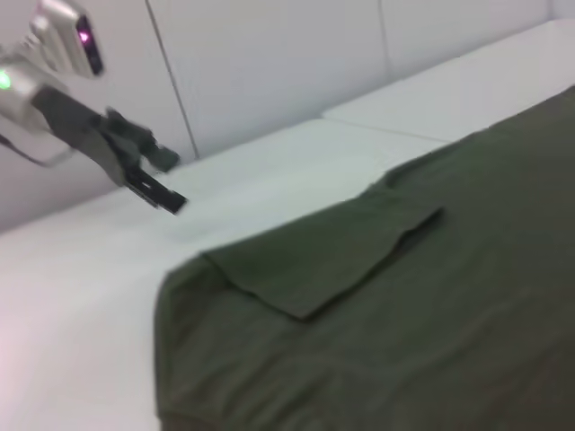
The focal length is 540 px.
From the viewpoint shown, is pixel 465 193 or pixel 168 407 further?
pixel 465 193

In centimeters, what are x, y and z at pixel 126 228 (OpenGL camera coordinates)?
(-20.0, -1.4, -65.5)

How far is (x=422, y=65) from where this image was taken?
104.1 centimetres

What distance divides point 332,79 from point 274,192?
391 millimetres

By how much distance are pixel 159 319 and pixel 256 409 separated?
140 mm

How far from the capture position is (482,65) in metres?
0.958

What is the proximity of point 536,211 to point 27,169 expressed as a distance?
670mm

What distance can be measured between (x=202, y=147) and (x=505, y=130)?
0.464 metres

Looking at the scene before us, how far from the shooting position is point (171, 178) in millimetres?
799

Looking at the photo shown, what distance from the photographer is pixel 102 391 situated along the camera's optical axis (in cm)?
38.2

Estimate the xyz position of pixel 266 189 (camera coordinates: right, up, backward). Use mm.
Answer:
(-32, 33, -664)

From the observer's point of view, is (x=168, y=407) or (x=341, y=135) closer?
(x=168, y=407)

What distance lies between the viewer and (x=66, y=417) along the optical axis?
36.5cm

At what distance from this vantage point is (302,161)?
0.727 m

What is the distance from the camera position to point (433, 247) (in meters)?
0.444

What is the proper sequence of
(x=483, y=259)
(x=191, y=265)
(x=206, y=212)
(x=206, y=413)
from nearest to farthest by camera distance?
1. (x=206, y=413)
2. (x=483, y=259)
3. (x=191, y=265)
4. (x=206, y=212)

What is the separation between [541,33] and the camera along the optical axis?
1.065 metres

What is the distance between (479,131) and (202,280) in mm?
397

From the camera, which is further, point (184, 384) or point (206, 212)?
point (206, 212)

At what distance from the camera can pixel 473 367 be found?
0.314 m

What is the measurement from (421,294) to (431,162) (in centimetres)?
25.7

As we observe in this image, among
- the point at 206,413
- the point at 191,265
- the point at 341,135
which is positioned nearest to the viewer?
the point at 206,413

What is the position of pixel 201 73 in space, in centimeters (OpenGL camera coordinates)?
(-14.2, 22.4, -85.2)
